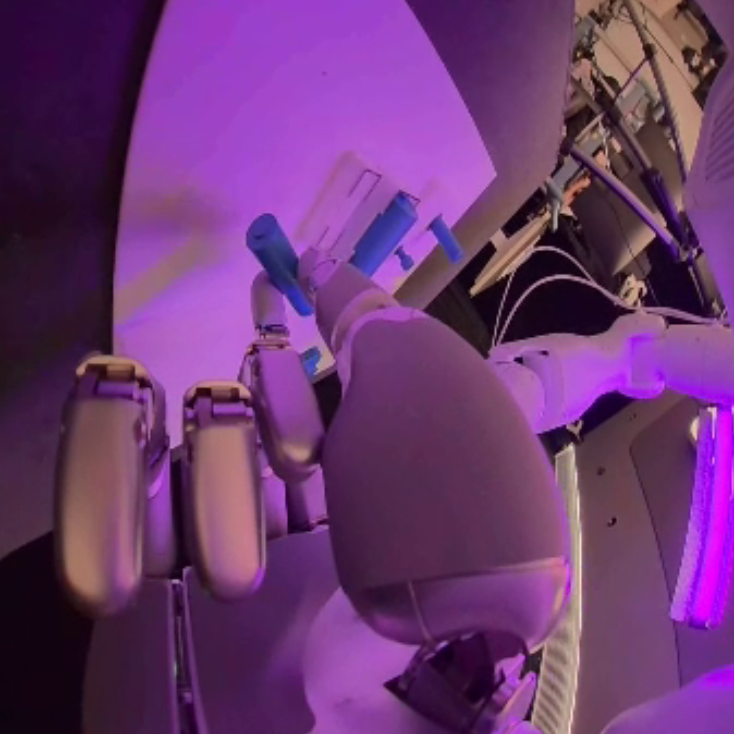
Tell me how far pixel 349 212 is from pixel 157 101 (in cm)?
12.1

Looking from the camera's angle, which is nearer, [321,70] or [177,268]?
[321,70]

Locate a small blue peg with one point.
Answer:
(277, 253)

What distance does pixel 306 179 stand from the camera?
0.450 feet

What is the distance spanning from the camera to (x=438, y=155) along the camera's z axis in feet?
0.677

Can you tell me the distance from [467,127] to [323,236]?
0.144 meters

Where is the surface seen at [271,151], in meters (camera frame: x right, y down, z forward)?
(-0.040, -0.075, 0.109)

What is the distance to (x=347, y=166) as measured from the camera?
0.147 m

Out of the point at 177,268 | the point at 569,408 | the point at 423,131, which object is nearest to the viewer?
the point at 177,268

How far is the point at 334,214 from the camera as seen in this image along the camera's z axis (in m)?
0.165

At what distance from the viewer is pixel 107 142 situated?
0.195 feet

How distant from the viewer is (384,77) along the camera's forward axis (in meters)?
0.115

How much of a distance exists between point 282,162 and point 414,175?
0.405 feet

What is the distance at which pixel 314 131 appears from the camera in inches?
4.57

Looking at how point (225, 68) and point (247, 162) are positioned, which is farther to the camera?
point (247, 162)

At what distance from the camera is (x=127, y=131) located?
0.204 feet

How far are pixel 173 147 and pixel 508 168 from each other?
41.8cm

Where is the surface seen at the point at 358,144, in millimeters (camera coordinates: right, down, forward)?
(-3, -96, 142)
